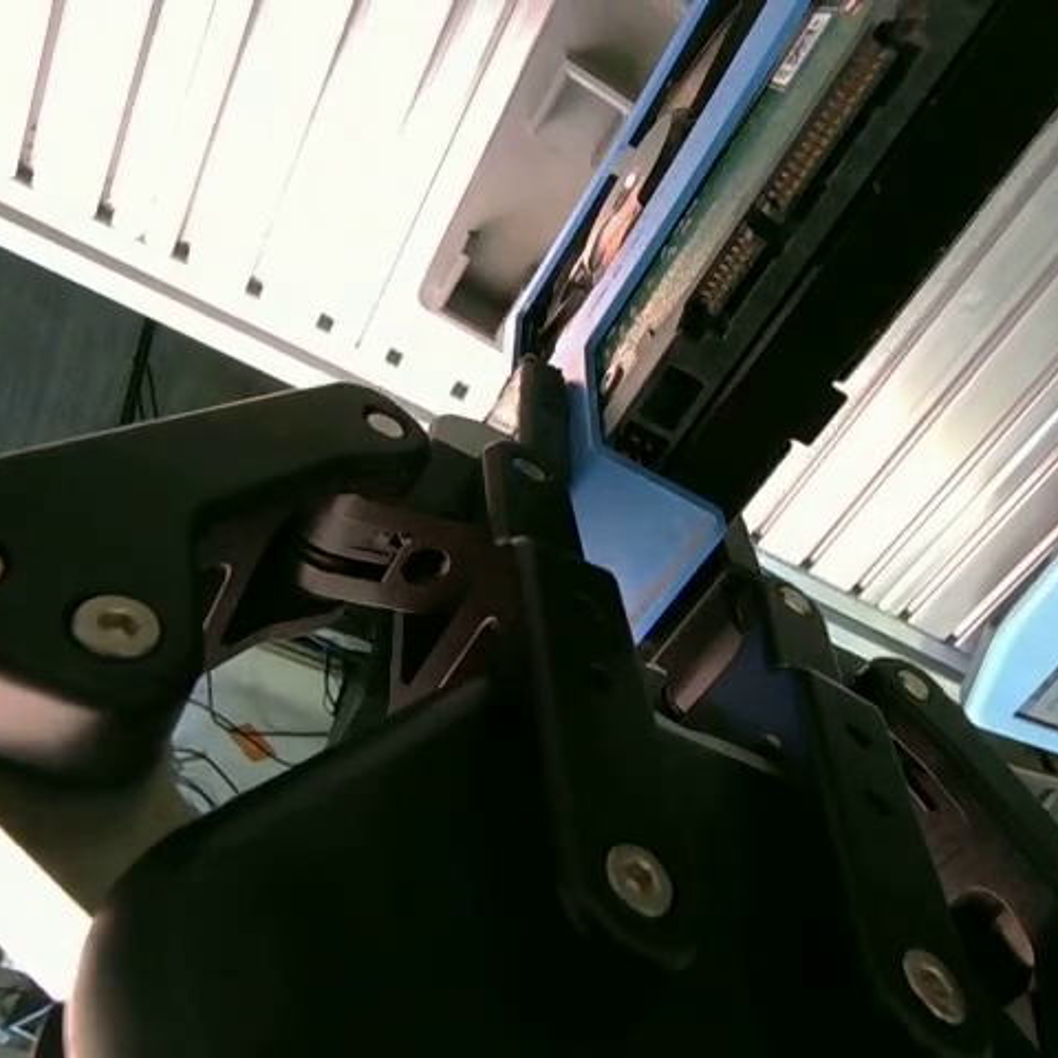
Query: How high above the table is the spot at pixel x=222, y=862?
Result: about 0.413 m
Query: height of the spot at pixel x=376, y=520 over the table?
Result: about 0.362 m
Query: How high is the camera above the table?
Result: about 0.451 m
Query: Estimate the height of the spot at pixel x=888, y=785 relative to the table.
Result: about 0.387 m
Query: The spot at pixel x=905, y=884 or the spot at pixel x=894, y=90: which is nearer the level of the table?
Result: the spot at pixel x=894, y=90
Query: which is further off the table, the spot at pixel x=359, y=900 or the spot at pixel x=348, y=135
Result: the spot at pixel x=359, y=900
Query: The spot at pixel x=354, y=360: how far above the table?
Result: about 0.000 m
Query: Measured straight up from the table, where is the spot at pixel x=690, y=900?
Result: about 0.409 m
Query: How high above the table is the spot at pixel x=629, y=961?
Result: about 0.415 m
